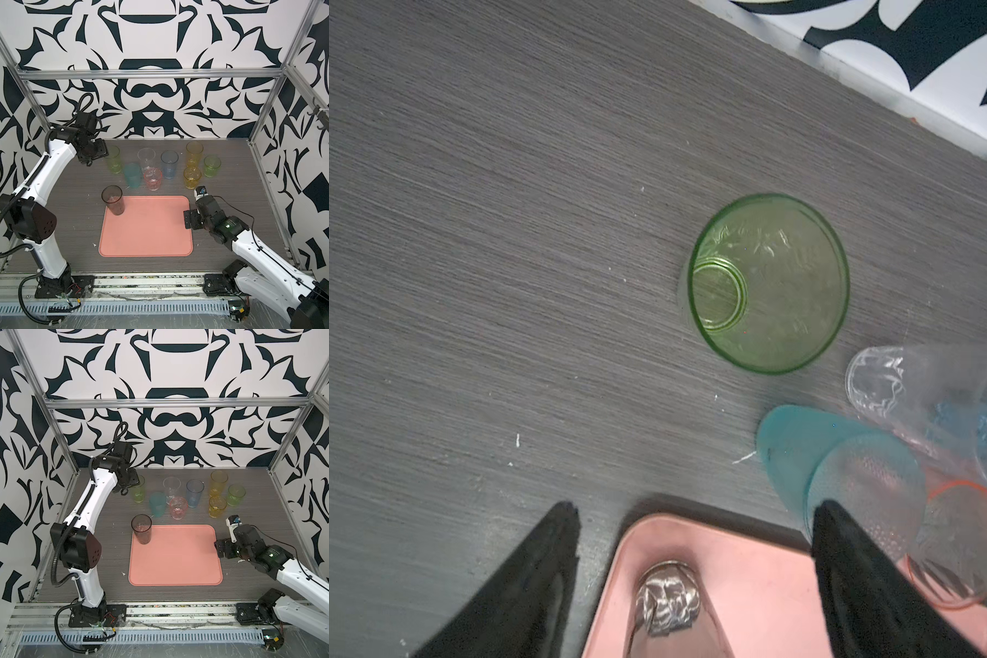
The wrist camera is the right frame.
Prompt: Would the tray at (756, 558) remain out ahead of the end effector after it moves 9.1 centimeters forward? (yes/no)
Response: Yes.

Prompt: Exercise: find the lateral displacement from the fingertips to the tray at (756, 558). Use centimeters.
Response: 5.8 right

